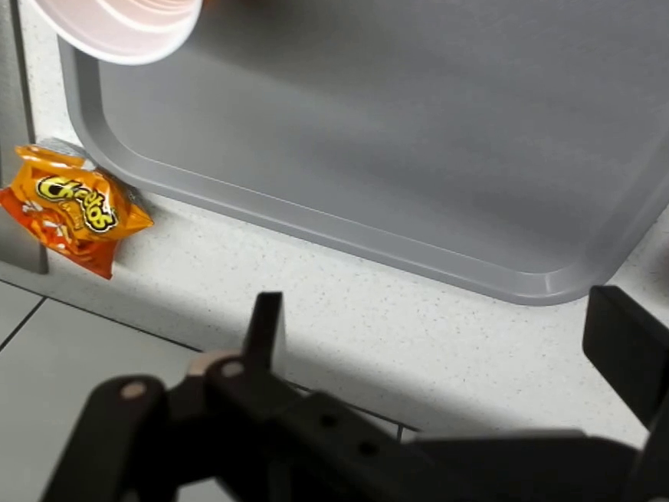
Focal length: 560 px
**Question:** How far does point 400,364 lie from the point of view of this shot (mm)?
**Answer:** 530 mm.

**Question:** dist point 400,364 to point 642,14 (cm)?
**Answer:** 34.0 cm.

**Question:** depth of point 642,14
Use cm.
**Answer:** 30.9 cm.

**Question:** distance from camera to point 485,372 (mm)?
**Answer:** 509 mm.

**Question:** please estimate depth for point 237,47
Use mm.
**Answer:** 377 mm.

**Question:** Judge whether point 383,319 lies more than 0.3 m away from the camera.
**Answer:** Yep.

